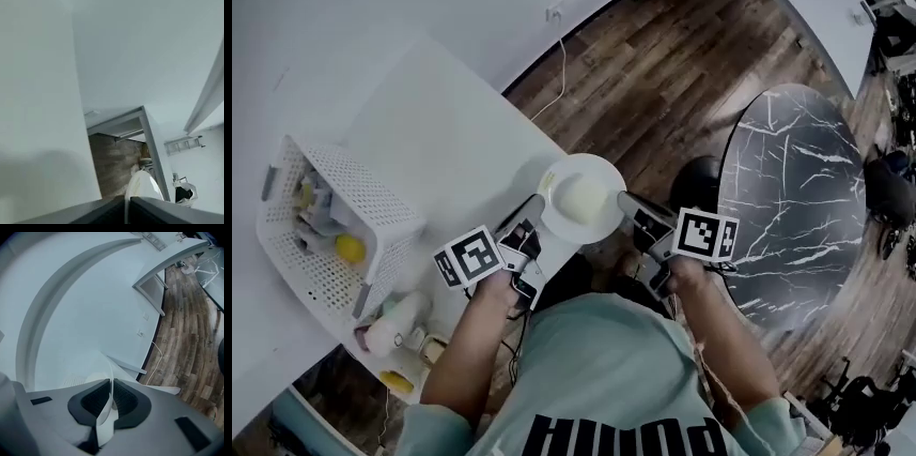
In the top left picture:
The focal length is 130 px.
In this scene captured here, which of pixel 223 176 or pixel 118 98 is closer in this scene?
pixel 118 98

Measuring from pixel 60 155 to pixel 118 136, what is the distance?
1.92 meters

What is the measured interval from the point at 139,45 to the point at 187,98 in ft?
3.15

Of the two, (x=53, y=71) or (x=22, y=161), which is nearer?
(x=22, y=161)

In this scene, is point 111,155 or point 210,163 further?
point 210,163

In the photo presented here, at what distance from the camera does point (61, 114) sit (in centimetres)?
19.5

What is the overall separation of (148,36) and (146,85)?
393 mm

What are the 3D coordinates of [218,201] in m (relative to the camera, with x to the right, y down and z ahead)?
(3.423, 2.816, 2.943)

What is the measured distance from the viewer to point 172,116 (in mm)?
1772

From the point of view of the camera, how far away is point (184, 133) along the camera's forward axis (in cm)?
381.8

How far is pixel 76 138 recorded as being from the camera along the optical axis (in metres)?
0.20

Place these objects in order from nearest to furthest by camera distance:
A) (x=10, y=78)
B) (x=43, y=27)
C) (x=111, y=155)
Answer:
(x=10, y=78) < (x=43, y=27) < (x=111, y=155)

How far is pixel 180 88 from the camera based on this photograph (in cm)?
99.4

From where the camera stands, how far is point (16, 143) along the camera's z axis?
12.0cm

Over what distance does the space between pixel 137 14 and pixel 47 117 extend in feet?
1.41

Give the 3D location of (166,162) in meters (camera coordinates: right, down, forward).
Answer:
(0.592, 0.549, 1.314)

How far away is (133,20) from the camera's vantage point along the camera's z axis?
41.5cm

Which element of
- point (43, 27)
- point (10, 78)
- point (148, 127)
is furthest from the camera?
point (148, 127)

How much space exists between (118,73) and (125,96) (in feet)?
0.89

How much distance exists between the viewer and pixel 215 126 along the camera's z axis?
3704 millimetres

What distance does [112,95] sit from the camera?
88.1 cm

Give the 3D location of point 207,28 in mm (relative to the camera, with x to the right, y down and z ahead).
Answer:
(393, -378, 457)

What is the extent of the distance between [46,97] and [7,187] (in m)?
0.12
